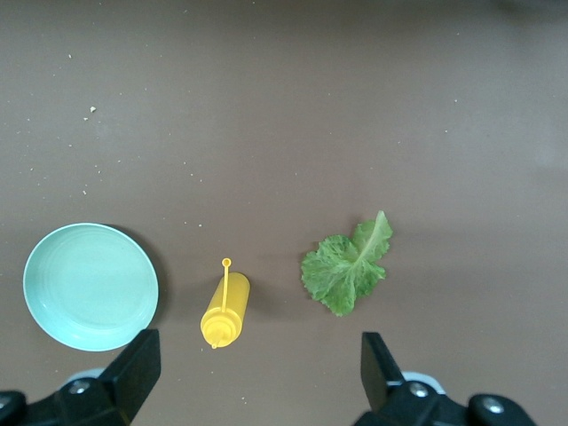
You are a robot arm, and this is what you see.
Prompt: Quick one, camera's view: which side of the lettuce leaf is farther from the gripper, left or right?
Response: right

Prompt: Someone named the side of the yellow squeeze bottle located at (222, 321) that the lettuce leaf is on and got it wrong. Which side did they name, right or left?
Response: left

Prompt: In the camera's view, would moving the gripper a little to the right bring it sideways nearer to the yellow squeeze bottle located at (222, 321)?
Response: no

